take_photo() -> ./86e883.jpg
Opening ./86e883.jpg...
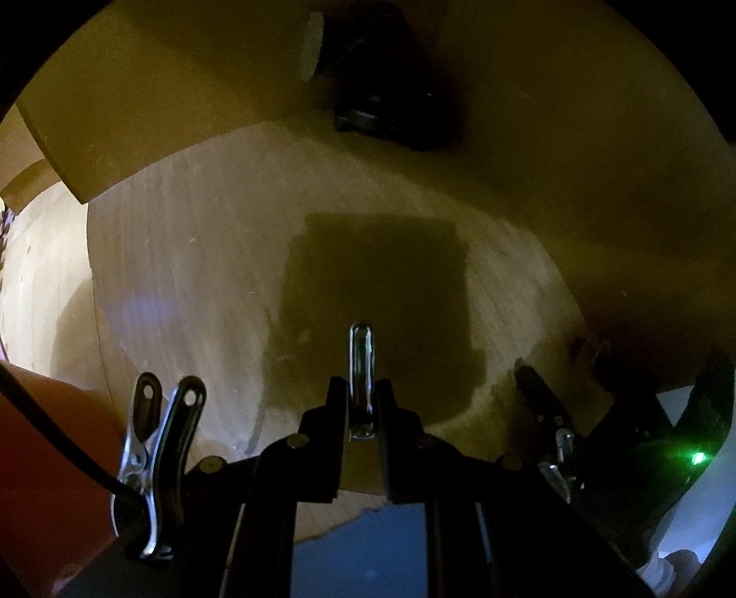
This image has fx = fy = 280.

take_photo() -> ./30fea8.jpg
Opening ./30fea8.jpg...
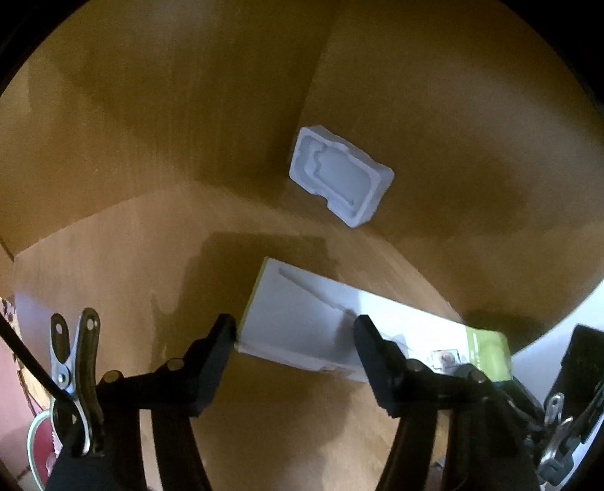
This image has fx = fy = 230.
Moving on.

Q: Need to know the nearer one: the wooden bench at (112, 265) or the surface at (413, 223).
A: The wooden bench at (112, 265).
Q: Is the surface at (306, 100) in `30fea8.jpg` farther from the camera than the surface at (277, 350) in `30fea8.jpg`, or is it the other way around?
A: The surface at (306, 100) in `30fea8.jpg`.
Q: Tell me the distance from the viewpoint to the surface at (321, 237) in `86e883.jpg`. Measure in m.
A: 0.180 metres.
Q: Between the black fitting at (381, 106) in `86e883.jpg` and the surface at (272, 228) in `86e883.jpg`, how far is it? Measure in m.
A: 0.140 metres.
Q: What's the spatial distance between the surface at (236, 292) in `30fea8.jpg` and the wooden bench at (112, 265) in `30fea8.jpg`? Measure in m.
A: 0.106 metres.
